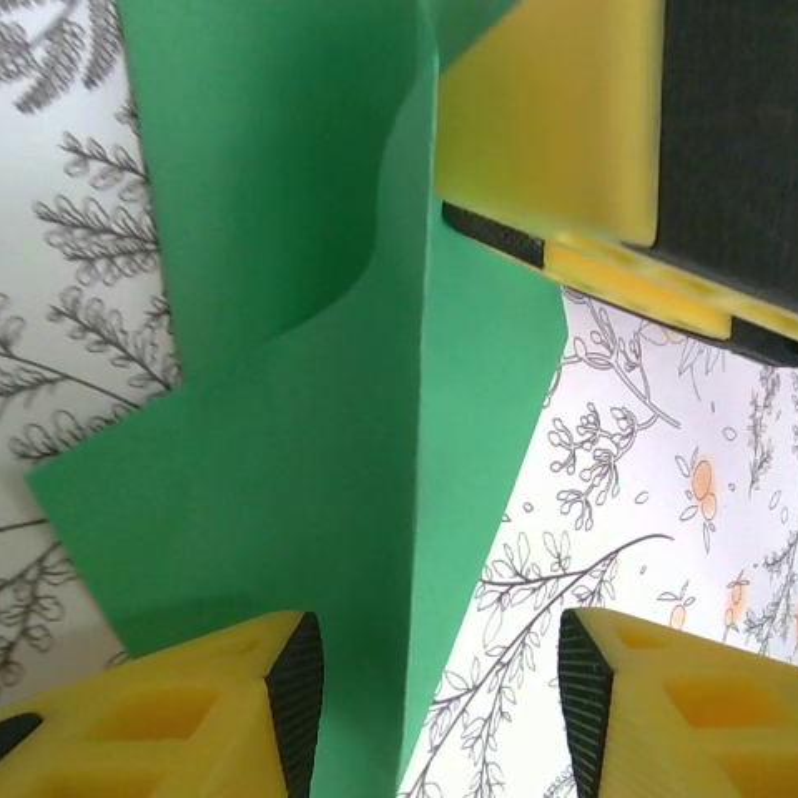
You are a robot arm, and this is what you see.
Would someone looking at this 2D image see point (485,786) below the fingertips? Yes
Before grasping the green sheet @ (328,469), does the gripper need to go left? Yes
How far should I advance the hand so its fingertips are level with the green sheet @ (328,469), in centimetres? 1.1
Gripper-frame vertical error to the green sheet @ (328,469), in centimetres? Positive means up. 2.1
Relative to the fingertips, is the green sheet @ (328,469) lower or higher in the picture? Higher
